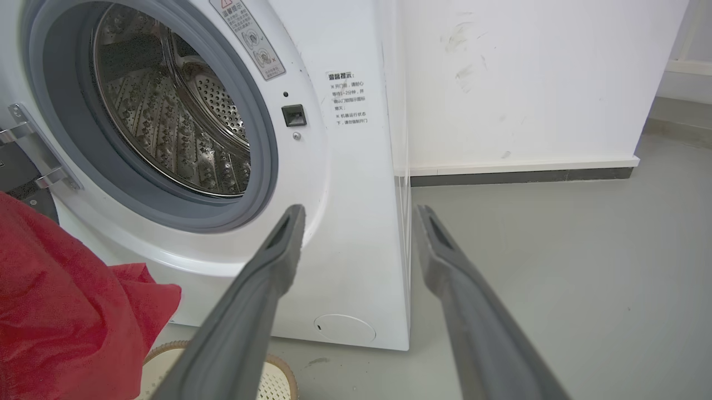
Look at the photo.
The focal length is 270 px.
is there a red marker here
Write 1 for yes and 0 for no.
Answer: 0
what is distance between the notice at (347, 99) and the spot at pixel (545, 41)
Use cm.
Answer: Close to 71 centimeters.
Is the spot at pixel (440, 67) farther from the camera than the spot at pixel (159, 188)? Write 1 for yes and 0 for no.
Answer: 1
